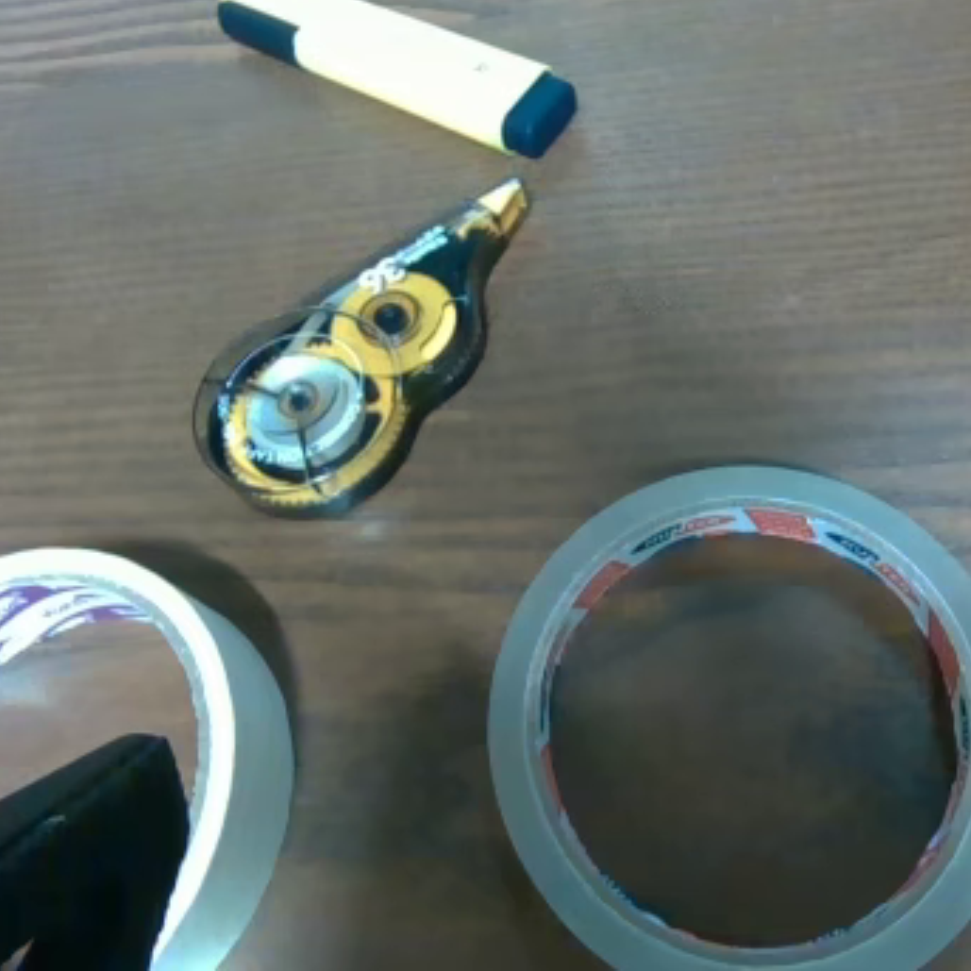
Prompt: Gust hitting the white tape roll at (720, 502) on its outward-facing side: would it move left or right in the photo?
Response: left

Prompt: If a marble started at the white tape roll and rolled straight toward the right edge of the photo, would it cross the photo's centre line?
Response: no

